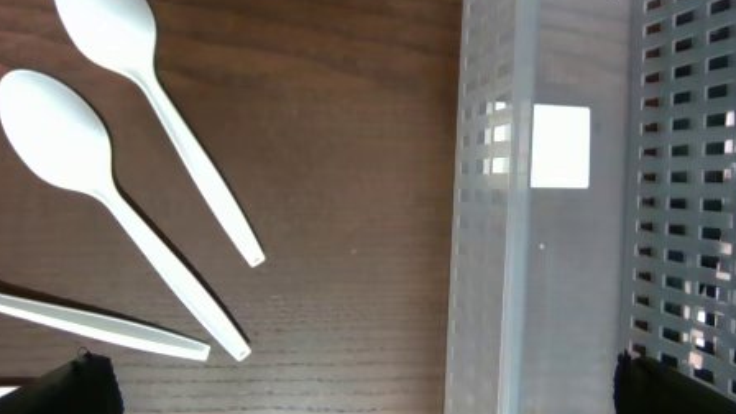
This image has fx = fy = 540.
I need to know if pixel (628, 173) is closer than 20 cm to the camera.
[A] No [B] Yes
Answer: [A]
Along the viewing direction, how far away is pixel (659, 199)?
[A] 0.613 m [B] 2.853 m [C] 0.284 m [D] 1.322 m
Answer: [C]
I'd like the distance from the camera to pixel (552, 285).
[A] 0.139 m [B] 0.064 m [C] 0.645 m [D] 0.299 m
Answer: [D]
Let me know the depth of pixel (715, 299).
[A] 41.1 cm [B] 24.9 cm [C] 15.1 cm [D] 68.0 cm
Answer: [B]
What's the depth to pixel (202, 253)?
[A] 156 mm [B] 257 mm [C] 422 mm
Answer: [B]
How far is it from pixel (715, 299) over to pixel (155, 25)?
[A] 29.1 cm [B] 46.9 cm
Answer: [A]
